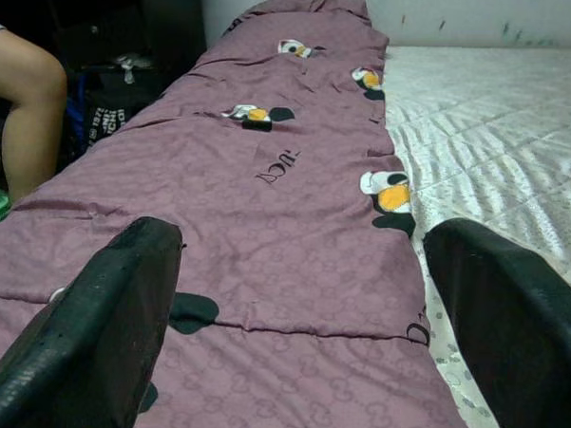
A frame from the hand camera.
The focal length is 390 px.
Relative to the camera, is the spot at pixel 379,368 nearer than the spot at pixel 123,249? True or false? false
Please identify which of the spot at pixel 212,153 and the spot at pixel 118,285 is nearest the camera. the spot at pixel 118,285
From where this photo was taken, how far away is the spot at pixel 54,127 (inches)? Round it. 35 inches
